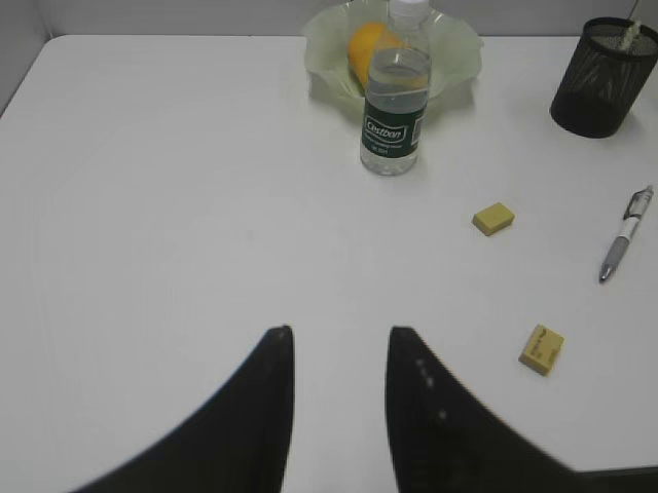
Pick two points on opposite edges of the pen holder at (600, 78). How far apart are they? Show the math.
True span ~ 7.5 cm
Opposite edges: (569, 62), (639, 91)
Apparent span = sqrt((639 - 569)**2 + (91 - 62)**2) = 76 px
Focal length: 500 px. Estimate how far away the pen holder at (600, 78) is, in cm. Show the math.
Distance = focal length * true span / apparent span = 500 * 7.5 / 76 = 49.3 cm
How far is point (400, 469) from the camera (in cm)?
10.4
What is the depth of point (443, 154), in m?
0.53
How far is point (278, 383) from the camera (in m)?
0.09
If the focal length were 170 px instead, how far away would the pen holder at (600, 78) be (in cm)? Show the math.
Distance = focal length * true span / apparent span = 170 * 7.5 / 76 = 16.8 cm
